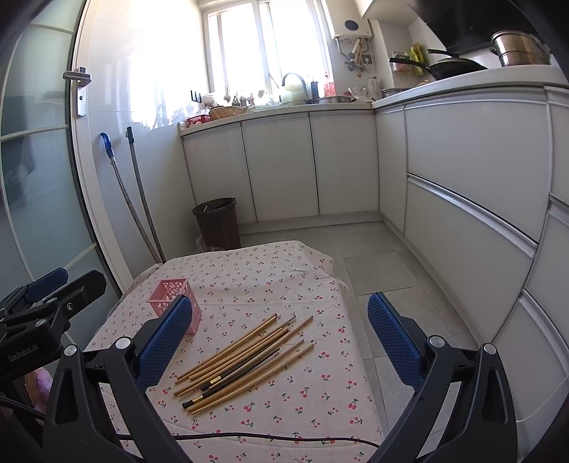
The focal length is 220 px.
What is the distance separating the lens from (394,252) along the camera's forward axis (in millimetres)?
1041

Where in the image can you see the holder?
[193,316]

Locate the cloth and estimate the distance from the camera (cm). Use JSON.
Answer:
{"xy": [270, 271], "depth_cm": 57.9}

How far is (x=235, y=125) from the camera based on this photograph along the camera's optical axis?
1176 millimetres

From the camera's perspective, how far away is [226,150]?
48.98 inches

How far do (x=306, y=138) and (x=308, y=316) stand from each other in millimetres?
1067

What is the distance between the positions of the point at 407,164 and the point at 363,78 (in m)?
1.122

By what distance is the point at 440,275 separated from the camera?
671mm

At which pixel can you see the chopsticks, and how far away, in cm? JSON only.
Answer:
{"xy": [245, 360], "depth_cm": 33.5}

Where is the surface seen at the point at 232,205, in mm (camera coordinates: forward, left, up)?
(1175, 266, 165)

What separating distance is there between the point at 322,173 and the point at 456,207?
0.850 metres

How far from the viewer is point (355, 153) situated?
1202 millimetres

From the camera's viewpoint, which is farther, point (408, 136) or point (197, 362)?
point (408, 136)

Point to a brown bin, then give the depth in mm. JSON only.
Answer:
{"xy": [217, 223], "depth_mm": 1147}

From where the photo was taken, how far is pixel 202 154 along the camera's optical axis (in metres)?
1.258

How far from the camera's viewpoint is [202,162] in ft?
4.211

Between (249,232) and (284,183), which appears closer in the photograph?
(284,183)

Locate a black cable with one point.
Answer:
[248,434]

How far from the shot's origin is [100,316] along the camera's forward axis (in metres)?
0.450

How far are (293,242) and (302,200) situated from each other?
66.7 centimetres

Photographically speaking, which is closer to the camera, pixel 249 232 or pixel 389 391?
pixel 389 391

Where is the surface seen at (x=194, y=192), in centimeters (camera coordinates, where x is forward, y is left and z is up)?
(137.4, 57.9, 29.1)
